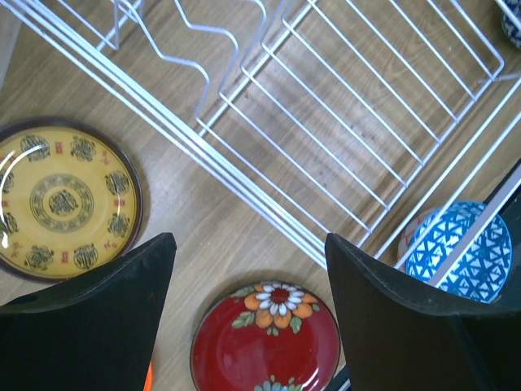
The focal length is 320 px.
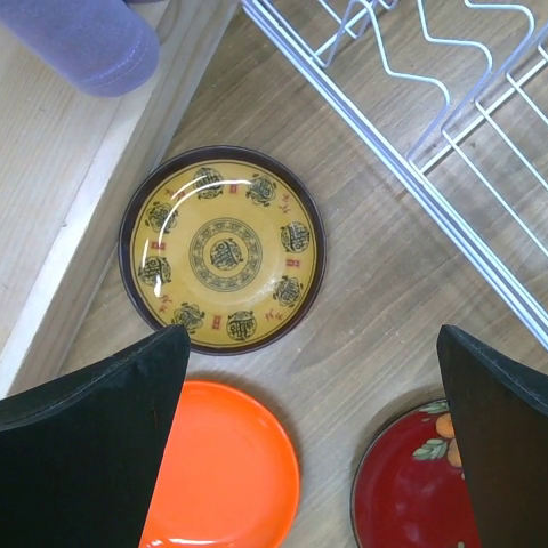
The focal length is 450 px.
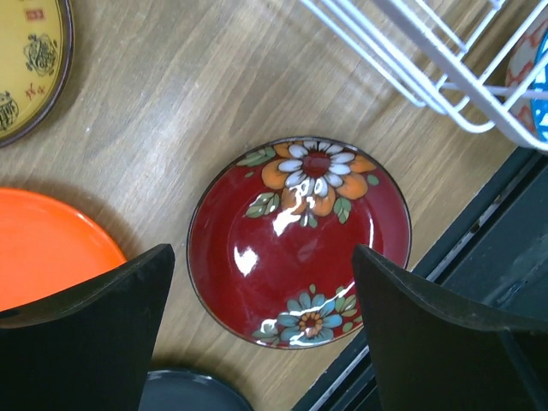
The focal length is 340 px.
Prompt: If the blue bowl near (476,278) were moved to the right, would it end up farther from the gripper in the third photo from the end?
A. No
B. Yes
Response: B

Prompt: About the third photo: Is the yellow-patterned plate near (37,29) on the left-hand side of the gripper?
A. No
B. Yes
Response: B

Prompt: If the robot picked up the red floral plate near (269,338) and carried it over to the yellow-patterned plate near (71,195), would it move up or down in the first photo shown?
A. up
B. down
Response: A

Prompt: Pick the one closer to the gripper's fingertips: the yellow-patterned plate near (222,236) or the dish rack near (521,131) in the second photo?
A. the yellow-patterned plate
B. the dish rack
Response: A

